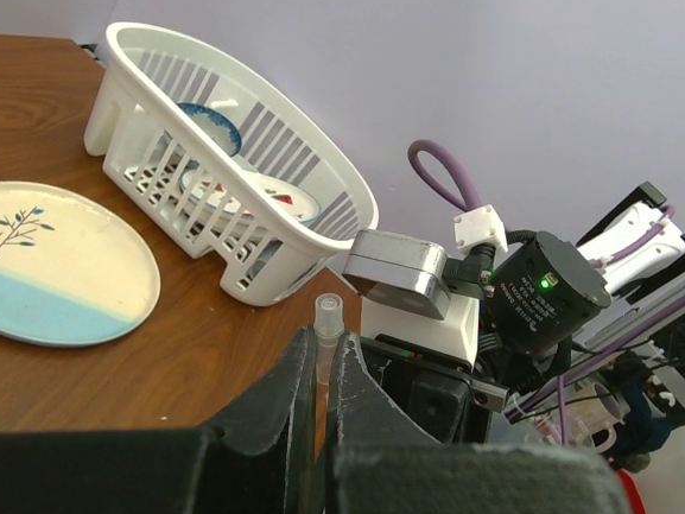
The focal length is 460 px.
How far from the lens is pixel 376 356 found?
216 mm

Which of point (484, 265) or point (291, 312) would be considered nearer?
point (484, 265)

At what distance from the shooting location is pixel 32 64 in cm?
67.4

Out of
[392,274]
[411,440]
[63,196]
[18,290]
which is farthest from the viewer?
[63,196]

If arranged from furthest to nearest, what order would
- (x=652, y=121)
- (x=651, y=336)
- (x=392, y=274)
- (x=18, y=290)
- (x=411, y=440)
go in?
(x=651, y=336) → (x=652, y=121) → (x=18, y=290) → (x=392, y=274) → (x=411, y=440)

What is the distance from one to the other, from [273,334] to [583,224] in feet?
1.715

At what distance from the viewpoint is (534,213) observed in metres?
0.756

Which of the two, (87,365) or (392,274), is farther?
(87,365)

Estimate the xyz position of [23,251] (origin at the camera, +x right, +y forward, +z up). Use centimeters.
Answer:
(-31.0, 45.1, 0.6)

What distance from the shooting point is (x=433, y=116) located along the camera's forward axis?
0.745 metres

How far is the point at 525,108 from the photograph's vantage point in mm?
703

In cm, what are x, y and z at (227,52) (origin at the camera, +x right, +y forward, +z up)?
(-19.8, 80.2, 35.2)

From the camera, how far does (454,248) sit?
815 millimetres

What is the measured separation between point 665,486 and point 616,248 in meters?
2.607

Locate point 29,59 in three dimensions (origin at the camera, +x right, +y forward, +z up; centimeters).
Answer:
(-45.2, 67.5, 28.5)

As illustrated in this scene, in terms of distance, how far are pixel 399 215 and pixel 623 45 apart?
1.351 ft

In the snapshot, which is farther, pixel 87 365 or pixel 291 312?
pixel 291 312

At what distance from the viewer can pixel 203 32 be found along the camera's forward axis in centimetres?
80.0

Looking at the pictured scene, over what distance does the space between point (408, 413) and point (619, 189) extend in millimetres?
670

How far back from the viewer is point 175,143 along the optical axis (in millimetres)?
533

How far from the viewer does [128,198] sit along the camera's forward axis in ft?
1.988

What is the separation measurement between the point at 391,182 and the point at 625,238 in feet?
1.455

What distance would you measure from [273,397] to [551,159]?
0.739 meters
